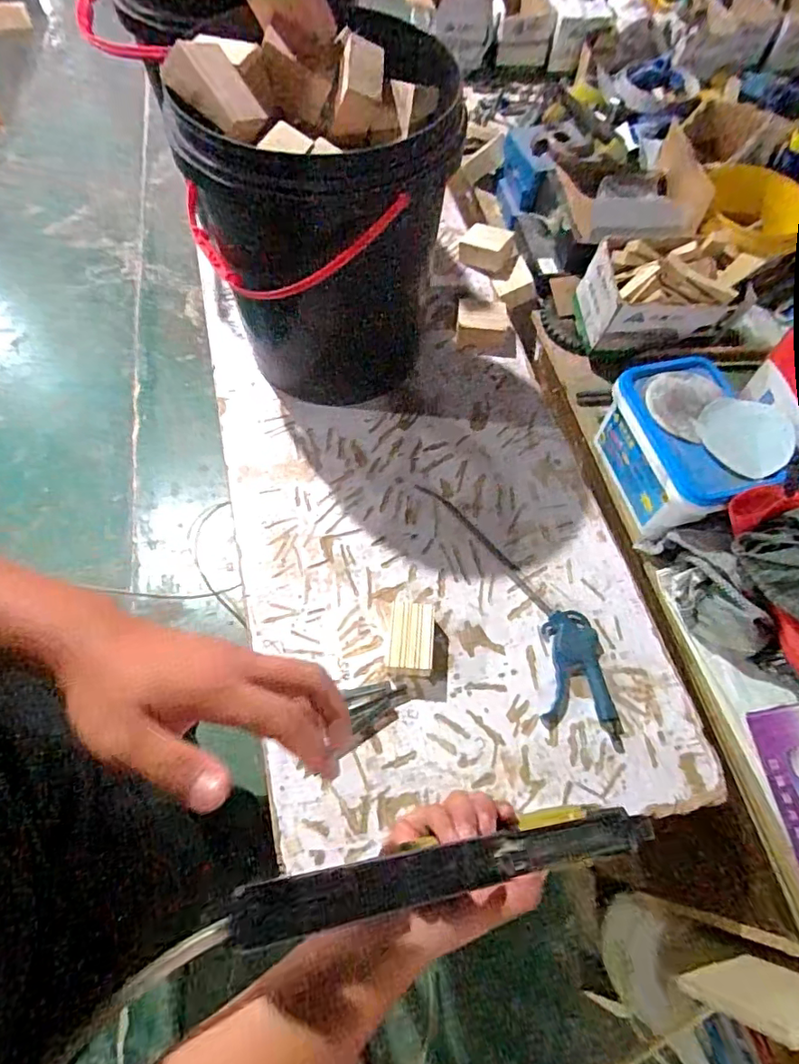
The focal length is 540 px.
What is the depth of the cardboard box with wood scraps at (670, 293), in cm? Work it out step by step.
Opposite edges: (580, 280), (760, 269)
Physical span ≈ 30.1 cm
Span in the image = √((760 - 580)² + (280 - 269)²) = 180 px
Distance = focal length × physical span / span in the image = 540 × 30.1 / 180 = 90.3 cm
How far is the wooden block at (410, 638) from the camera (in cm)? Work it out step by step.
Opposite edges: (416, 602), (408, 676)
Physical span ≈ 9.4 cm
Span in the image = √((416 - 408)² + (676 - 602)²) = 74 px
Distance = focal length × physical span / span in the image = 540 × 9.4 / 74 = 68.6 cm
